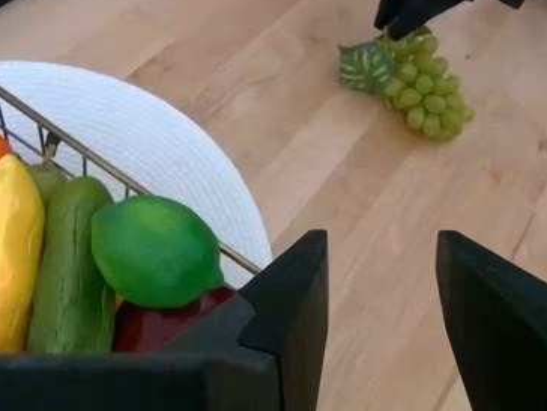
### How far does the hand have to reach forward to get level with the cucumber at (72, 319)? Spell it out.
Four inches

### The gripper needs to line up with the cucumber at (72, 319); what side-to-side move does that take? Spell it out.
Left: five inches

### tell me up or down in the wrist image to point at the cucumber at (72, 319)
Down

